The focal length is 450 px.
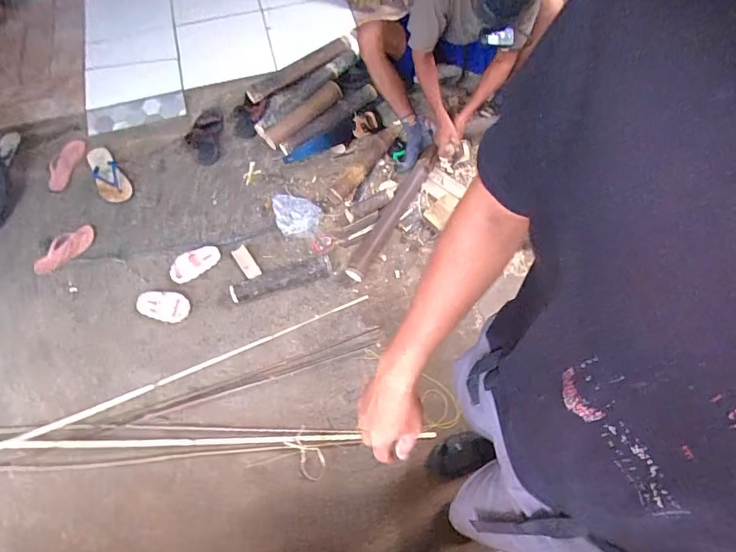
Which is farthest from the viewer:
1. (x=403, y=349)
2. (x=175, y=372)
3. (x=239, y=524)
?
(x=175, y=372)

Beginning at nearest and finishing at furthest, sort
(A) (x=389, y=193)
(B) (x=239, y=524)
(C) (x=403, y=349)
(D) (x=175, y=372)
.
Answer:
(C) (x=403, y=349) < (B) (x=239, y=524) < (D) (x=175, y=372) < (A) (x=389, y=193)

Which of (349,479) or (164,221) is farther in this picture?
(164,221)

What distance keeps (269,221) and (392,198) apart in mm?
476

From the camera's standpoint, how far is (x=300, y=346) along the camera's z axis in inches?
60.76

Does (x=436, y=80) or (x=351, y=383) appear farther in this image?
(x=436, y=80)

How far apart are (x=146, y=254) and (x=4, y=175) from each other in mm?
619

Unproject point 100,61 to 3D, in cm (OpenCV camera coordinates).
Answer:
(-123.1, -98.6, 211.2)

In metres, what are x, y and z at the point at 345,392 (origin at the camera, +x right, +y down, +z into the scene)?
(-0.073, 0.380, 1.478)

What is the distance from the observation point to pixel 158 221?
1.753 metres

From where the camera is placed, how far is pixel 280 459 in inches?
54.74

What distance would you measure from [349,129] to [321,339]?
34.14 inches

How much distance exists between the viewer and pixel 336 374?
149.0 cm

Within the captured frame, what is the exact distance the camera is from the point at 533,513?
1.889 feet

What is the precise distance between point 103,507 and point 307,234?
1063 millimetres

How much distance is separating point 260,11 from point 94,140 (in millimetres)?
976

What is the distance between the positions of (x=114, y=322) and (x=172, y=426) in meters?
0.453

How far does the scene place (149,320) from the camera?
1599 mm

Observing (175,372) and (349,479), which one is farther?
(175,372)

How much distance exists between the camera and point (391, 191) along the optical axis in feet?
5.736

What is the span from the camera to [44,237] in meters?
1.794

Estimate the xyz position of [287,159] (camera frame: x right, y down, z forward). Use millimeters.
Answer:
(-312, -450, 1756)

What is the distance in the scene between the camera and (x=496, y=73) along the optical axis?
158.4 cm
